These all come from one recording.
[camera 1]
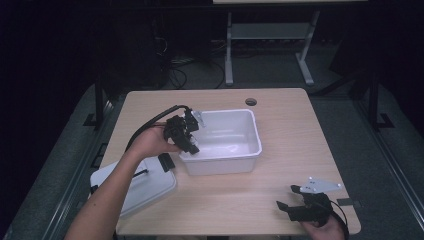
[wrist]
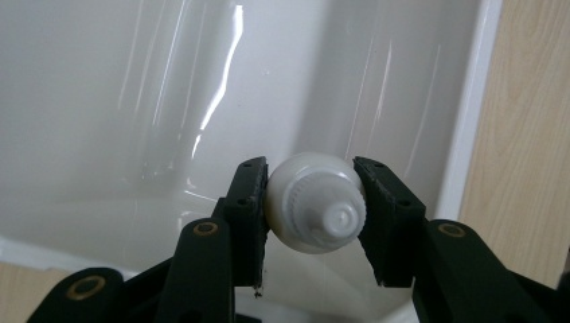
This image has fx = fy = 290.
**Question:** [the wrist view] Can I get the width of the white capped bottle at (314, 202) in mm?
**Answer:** 29 mm

